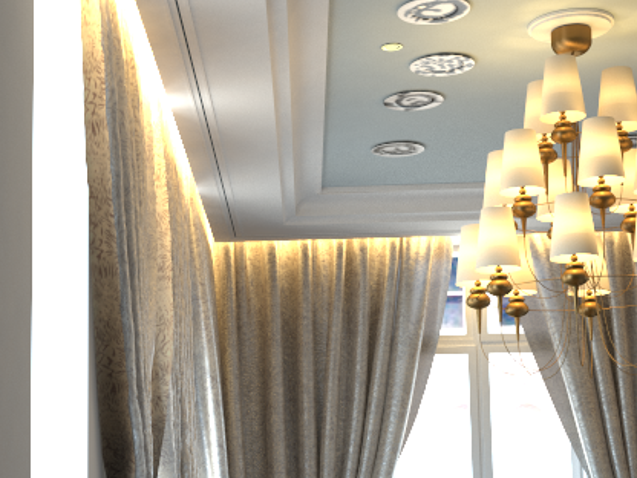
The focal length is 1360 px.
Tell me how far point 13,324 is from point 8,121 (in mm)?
739

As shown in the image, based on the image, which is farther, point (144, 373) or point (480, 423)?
point (480, 423)

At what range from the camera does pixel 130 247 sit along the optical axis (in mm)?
6976

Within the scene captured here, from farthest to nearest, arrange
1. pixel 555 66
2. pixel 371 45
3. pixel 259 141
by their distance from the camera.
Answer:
pixel 259 141, pixel 371 45, pixel 555 66

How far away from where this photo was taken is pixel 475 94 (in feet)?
32.2

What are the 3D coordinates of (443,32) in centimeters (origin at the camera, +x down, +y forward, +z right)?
(-125, 858, 75)

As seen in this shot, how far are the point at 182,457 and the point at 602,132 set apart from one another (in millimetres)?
3619

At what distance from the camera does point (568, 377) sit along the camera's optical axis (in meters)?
12.9

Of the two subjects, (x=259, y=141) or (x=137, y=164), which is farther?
(x=259, y=141)

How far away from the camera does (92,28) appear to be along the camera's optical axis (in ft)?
21.9

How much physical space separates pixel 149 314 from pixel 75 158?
5.21 ft

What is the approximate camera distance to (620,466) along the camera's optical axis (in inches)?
499

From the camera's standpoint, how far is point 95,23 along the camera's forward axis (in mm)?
6654

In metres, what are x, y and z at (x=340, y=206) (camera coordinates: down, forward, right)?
(-0.29, 12.47, 0.19)

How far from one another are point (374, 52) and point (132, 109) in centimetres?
203

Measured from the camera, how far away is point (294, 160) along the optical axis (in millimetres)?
10887

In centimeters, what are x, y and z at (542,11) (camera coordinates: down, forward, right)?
(-132, 830, 130)

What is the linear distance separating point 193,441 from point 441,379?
1049 centimetres

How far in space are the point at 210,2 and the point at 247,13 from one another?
25 centimetres

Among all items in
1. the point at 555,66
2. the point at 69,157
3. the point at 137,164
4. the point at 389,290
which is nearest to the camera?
the point at 69,157

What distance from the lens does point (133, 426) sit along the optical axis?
687cm

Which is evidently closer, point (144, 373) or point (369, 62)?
point (144, 373)

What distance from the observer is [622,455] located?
501 inches
